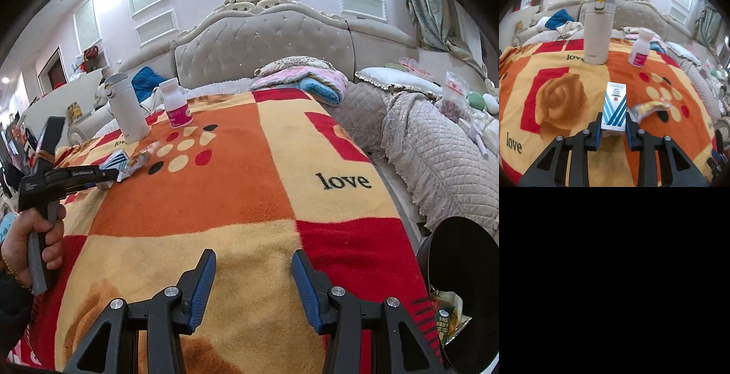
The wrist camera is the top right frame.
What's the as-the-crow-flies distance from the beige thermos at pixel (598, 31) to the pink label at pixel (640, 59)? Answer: Approx. 13 centimeters
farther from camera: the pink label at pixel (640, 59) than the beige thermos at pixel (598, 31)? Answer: Yes
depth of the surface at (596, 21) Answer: Approx. 13 centimeters
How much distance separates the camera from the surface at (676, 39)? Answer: Approx. 114 centimeters
